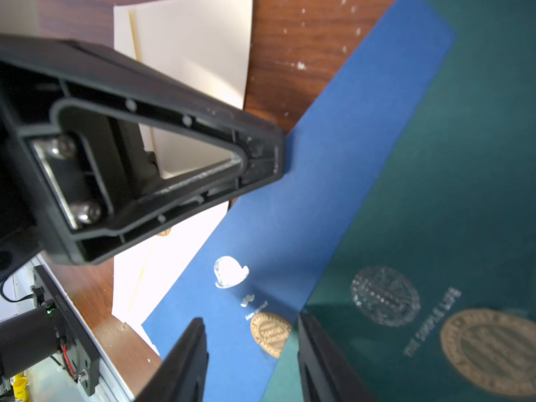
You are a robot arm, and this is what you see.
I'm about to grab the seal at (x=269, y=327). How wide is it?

The seal at (x=269, y=327): about 1.9 centimeters.

